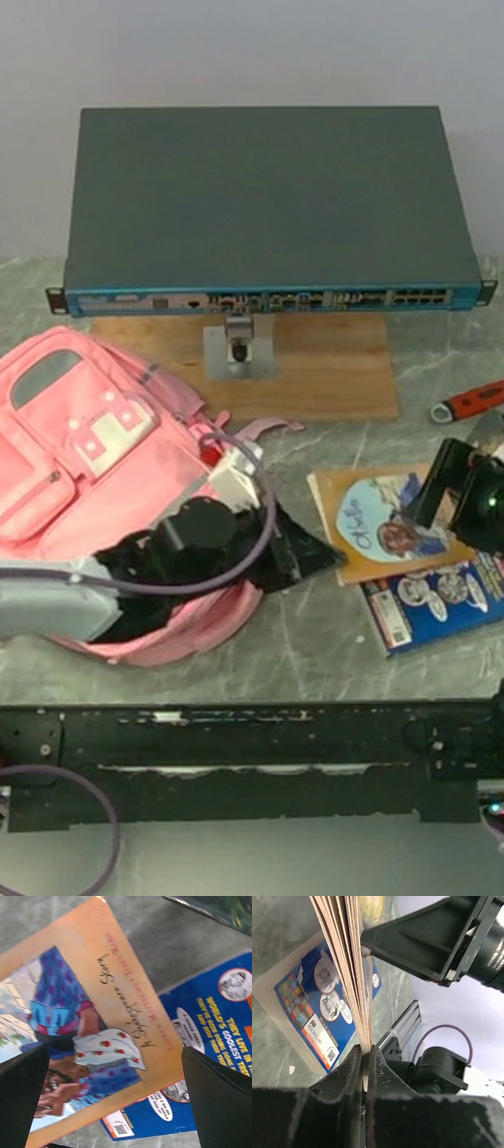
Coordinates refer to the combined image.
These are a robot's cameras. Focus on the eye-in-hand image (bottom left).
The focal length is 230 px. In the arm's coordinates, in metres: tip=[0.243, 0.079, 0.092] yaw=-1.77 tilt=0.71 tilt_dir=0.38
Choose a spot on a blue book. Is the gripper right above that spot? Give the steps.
Blue book: pixel (232, 1027)
Going straight down, the gripper lands at: (115, 1048)
Gap right in the image ≈ 0.069 m
Gap up in the image ≈ 0.008 m
Image right, in the arm's axes = (cos(yaw), sin(yaw)) = (cos(-1.77), sin(-1.77)) = (-0.198, -0.980)
Image up, in the arm's axes = (-sin(yaw), cos(yaw)) = (0.980, -0.198)
Move = gap right · image right + gap up · image up = 0.069 · (-0.198, -0.980) + 0.008 · (0.980, -0.198) = (-0.006, -0.069) m
Goal = tip + move = (0.243, 0.079) + (-0.006, -0.069) = (0.237, 0.010) m
Length of the move = √((-0.006)² + (-0.069)²) = 0.069 m
Lined up (within 0.02 m)? 0.069 ≥ 0.02, so no
